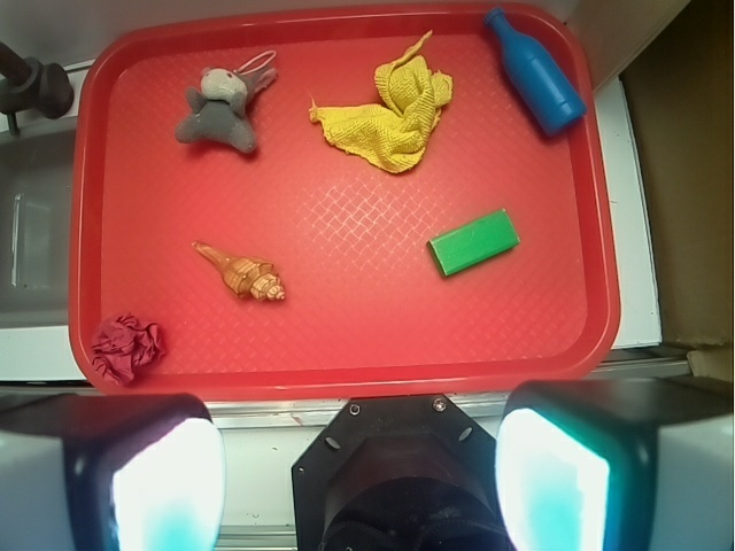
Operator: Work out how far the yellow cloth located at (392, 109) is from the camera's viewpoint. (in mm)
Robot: 297
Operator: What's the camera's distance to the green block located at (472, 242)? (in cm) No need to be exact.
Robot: 28
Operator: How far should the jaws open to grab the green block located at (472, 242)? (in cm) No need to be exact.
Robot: 3
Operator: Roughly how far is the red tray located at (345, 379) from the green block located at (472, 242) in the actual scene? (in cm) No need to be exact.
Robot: 14
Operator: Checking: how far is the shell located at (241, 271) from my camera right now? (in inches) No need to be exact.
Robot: 11
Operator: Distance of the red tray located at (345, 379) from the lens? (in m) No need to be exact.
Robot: 0.27
